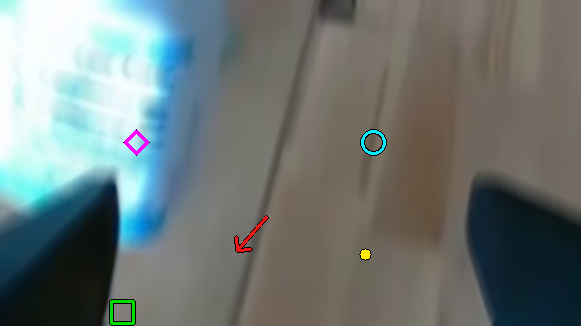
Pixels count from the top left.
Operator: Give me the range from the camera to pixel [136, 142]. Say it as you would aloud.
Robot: Fourteen centimetres
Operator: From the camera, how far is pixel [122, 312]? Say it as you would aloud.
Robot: Nineteen centimetres
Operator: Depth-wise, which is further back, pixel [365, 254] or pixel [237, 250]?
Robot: Pixel [365, 254]
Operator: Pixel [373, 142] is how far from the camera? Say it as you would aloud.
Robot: Thirty-nine centimetres
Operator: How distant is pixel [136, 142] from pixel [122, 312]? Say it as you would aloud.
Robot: Seven centimetres
